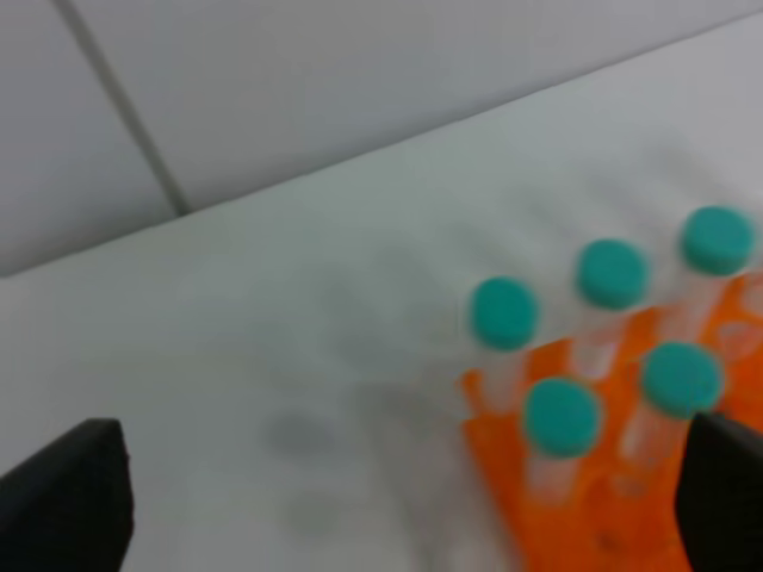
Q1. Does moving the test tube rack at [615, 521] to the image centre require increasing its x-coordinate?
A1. No.

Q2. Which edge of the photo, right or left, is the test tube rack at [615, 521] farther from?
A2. Left.

